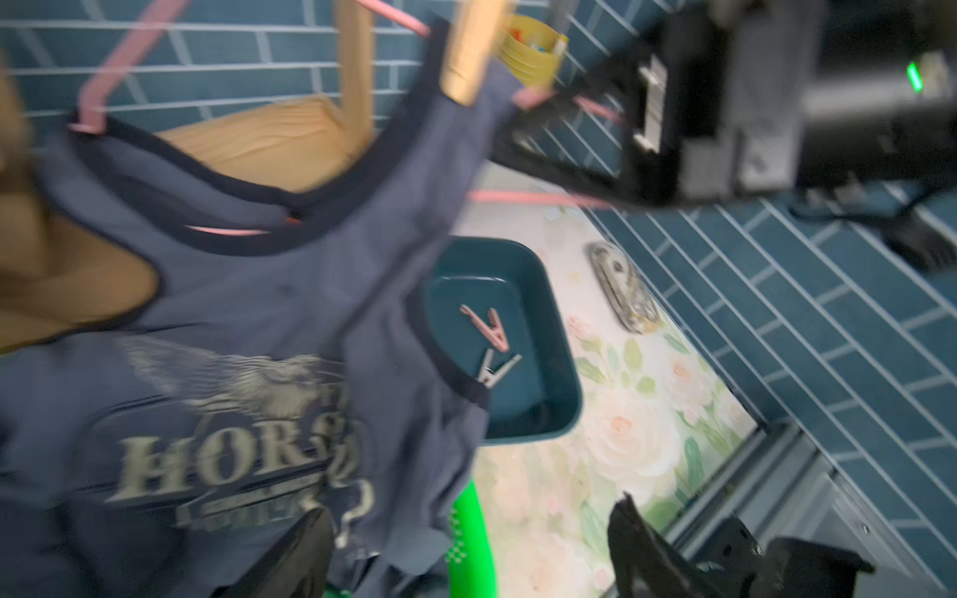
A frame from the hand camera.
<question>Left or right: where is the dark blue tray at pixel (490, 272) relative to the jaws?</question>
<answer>It's right for the dark blue tray at pixel (490, 272).</answer>
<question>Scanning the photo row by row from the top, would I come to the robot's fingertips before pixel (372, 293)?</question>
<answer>No.</answer>
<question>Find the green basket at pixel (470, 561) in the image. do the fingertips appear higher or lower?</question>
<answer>The fingertips are higher in the image.</answer>
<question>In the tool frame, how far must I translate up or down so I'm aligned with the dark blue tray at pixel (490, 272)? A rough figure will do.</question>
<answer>For the arm to point straight at the dark blue tray at pixel (490, 272), its up/down shift in the gripper frame is 7 cm down.</answer>
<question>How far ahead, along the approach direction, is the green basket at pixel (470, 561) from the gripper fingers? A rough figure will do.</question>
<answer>That'd be 8 cm.</answer>
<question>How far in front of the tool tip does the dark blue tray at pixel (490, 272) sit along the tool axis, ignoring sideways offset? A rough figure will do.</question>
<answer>Around 40 cm to go.</answer>
